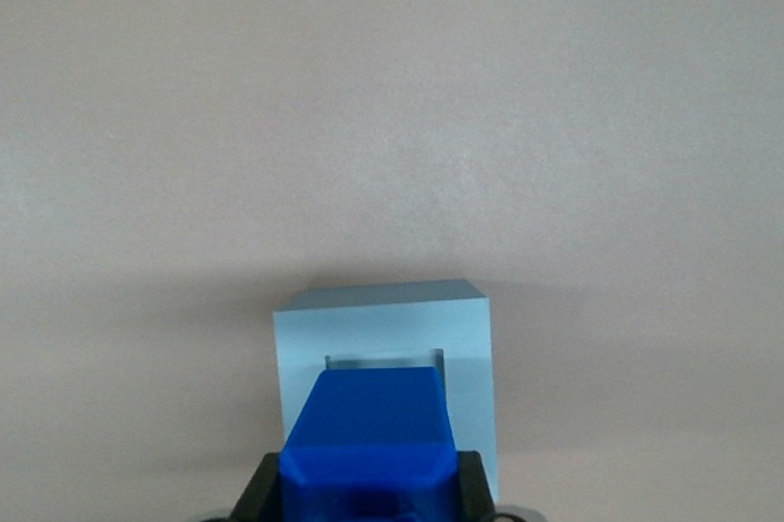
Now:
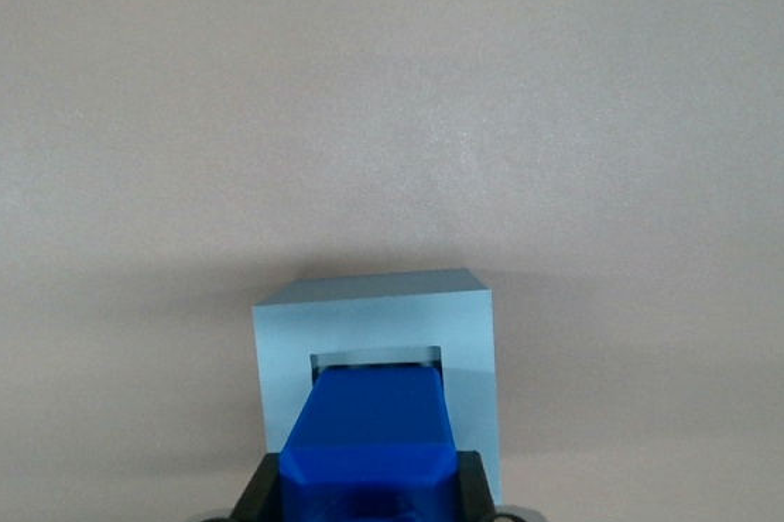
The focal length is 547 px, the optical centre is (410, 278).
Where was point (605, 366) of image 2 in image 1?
[594, 370]
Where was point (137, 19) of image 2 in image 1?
[165, 48]
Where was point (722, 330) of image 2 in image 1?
[703, 338]
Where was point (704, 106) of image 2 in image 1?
[684, 131]
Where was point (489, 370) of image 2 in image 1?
[487, 372]
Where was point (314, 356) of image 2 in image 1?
[328, 357]
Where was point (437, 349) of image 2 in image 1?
[440, 351]
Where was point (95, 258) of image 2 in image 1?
[121, 268]
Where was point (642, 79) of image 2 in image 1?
[627, 106]
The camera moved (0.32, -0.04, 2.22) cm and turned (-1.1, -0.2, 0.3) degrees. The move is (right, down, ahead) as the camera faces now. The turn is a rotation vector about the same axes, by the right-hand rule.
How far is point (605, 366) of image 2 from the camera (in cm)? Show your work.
Same point in image 1: (594, 370)
Lens distortion: small
Without the rotation = (594, 370) rotated by (1.1, 0.2, -0.3) degrees = (596, 358)
Parallax in x = 596 - 605 = -9 px, too small to triangulate
Estimated depth ≈ 29.0 cm
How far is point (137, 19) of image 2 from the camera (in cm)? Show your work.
Same point in image 1: (165, 48)
Lens distortion: small
Without the rotation = (165, 48) rotated by (1.1, 0.2, -0.3) degrees = (164, 37)
Parallax in x = 164 - 137 = 27 px
Pixels from centre = 164 - 410 = -246 px
Depth = (focal length · move right - pixels from centre · move ahead) / parallax = (547 · 0.32 - (-246) · 2.22) / 27 = (175.04 - (-546.12)) / 27 = 721.16 / 27 = 26.7 cm
